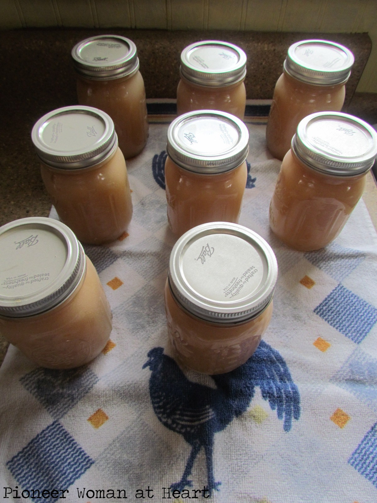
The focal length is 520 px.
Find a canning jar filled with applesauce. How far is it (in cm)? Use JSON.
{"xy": [219, 295], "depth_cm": 37.3}
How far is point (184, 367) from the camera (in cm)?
43.8
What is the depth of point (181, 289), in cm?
37.4
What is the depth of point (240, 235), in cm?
40.8
